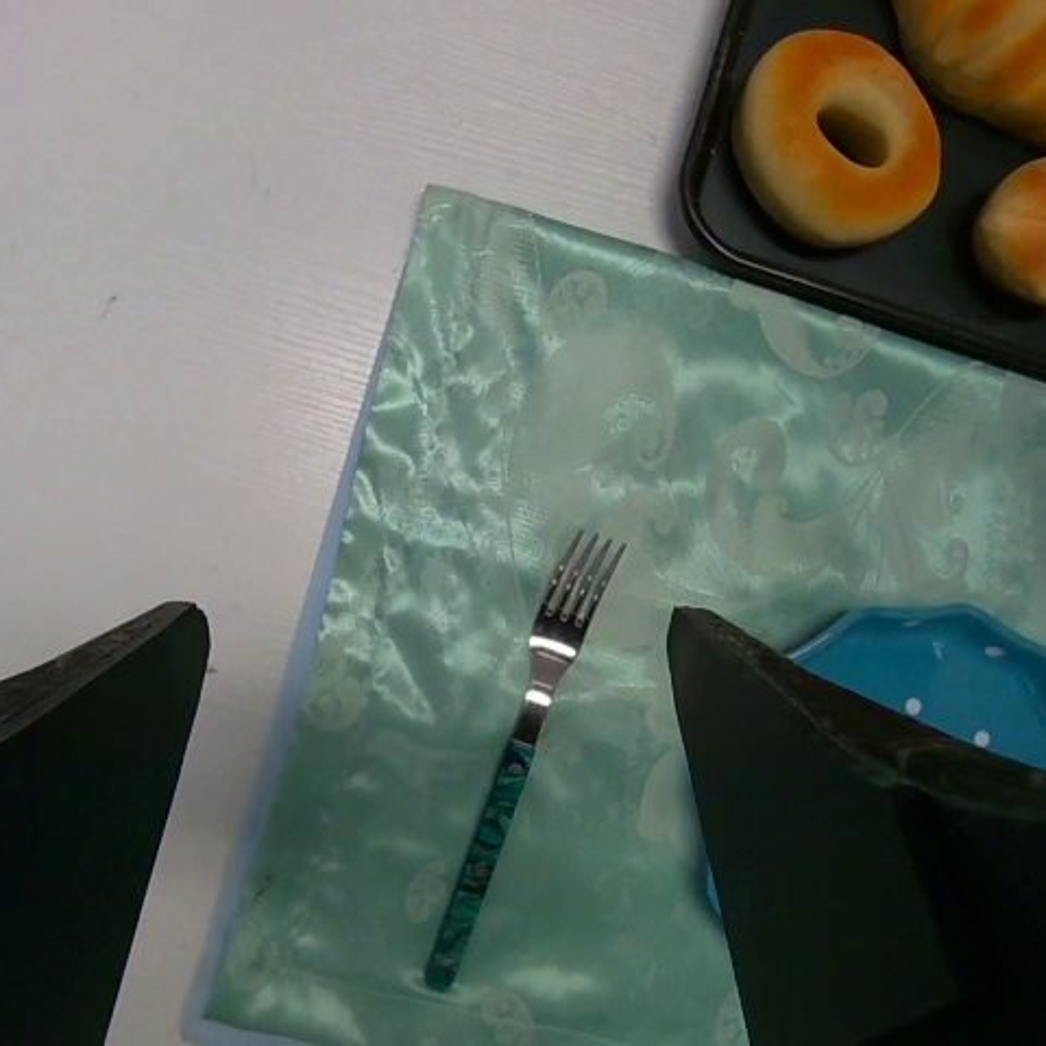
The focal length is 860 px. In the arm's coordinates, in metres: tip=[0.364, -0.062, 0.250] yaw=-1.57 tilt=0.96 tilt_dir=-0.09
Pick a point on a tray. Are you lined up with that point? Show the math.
Tray: at (918, 284)
Spot straight below the gripper: (391, 607)
Gap right in the picture: about 0.248 m
Gap up in the picture: about 0.153 m
Picture right, in the arm's axes = (cos(yaw), sin(yaw)) = (cos(-1.57), sin(-1.57)) = (0.001, -1.000)
Picture up, in the arm's axes = (-sin(yaw), cos(yaw)) = (1.000, 0.001)
Move = gap right * picture right + gap up * picture up = 0.248 * (0.001, -1.000) + 0.153 * (1.000, 0.001) = (0.153, -0.248) m
New position = tip + move = (0.364, -0.062) + (0.153, -0.248) = (0.517, -0.310) m
Distance to move = sqrt(0.153^2 + (-0.248)^2) = 0.291 m
Lined up (within 0.02 m)? 0.291 >= 0.02, so no
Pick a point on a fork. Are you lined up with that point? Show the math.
Fork: at (582, 572)
Spot straight below the gripper: (391, 607)
Gap right in the picture: about 0.085 m
Gap up in the picture: about 0.016 m
Picture right, in the arm's axes = (cos(yaw), sin(yaw)) = (cos(-1.57), sin(-1.57)) = (0.001, -1.000)
Picture up, in the arm's axes = (-sin(yaw), cos(yaw)) = (1.000, 0.001)
Move = gap right * picture right + gap up * picture up = 0.085 * (0.001, -1.000) + 0.016 * (1.000, 0.001) = (0.016, -0.085) m
New position = tip + move = (0.364, -0.062) + (0.016, -0.085) = (0.380, -0.147) m
Distance to move = sqrt(0.016^2 + (-0.085)^2) = 0.086 m
Lined up (within 0.02 m)? 0.086 >= 0.02, so no
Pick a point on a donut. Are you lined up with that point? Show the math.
Donut: at (835, 136)
Spot straight below the gripper: (391, 607)
Gap right in the picture: about 0.196 m
Gap up in the picture: about 0.211 m
Picture right, in the arm's axes = (cos(yaw), sin(yaw)) = (cos(-1.57), sin(-1.57)) = (0.001, -1.000)
Picture up, in the arm's axes = (-sin(yaw), cos(yaw)) = (1.000, 0.001)
Move = gap right * picture right + gap up * picture up = 0.196 * (0.001, -1.000) + 0.211 * (1.000, 0.001) = (0.211, -0.196) m
New position = tip + move = (0.364, -0.062) + (0.211, -0.196) = (0.575, -0.258) m
Distance to move = sqrt(0.211^2 + (-0.196)^2) = 0.288 m
Lined up (within 0.02 m)? 0.288 >= 0.02, so no
